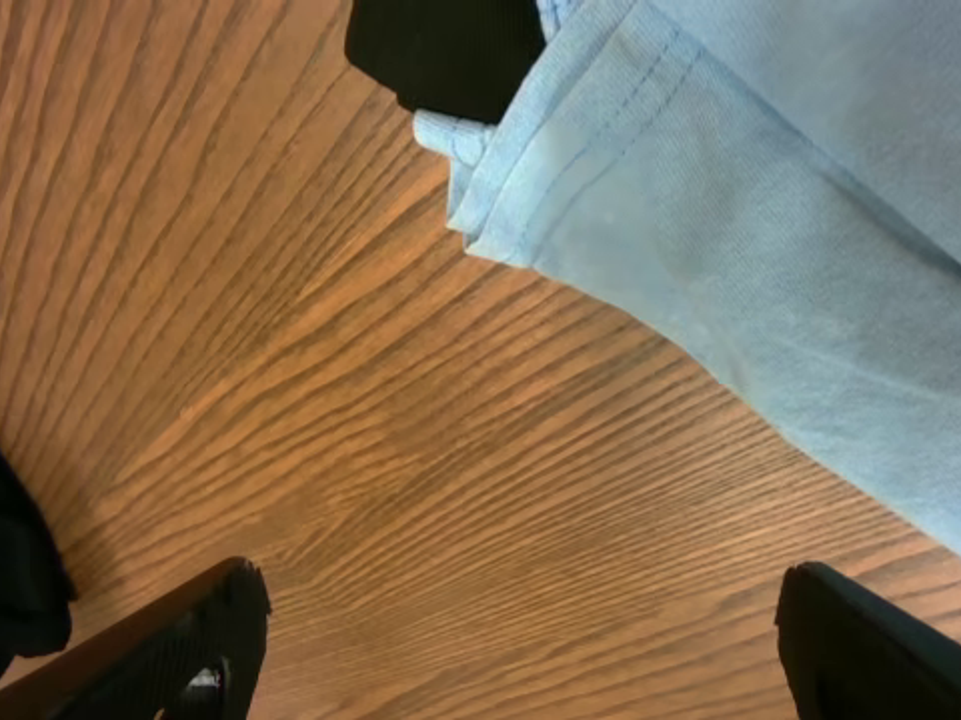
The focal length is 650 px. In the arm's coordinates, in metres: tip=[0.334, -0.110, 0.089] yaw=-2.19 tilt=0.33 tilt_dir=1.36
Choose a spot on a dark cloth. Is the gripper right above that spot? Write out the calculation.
Dark cloth: pixel (449, 51)
Going straight down, the gripper lands at: (626, 318)
Gap right in the image ≈ -0.038 m
Gap up in the image ≈ 0.064 m
Image right, in the arm's axes = (cos(yaw), sin(yaw)) = (cos(-2.19), sin(-2.19)) = (-0.580, -0.814)
Image up, in the arm's axes = (-sin(yaw), cos(yaw)) = (0.814, -0.580)
Move = gap right × image right + gap up × image up = -0.038 × (-0.580, -0.814) + 0.064 × (0.814, -0.580) = (0.074, -0.006) m
Goal = tip + move = (0.334, -0.110) + (0.074, -0.006) = (0.408, -0.116) m
Distance to move = √(0.074² + (-0.006)²) = 0.074 m
Lined up (within 0.02 m)? 0.074 ≥ 0.02, so no
